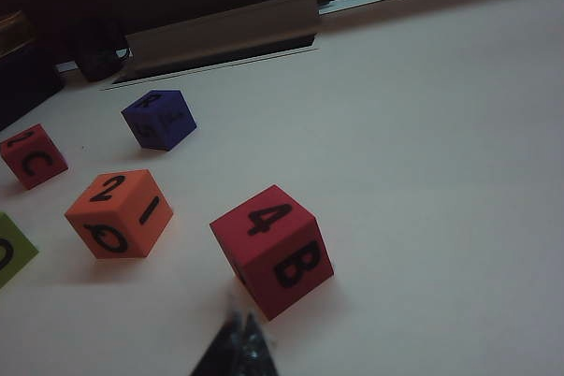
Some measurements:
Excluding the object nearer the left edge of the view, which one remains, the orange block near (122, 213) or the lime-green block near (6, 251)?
the orange block

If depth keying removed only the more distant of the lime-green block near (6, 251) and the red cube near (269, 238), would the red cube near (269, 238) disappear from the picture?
no

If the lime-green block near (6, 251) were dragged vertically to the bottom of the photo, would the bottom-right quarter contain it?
no

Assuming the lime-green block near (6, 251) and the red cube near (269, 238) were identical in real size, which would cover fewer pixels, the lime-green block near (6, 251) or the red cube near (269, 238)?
the lime-green block

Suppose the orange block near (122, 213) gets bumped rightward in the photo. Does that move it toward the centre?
yes

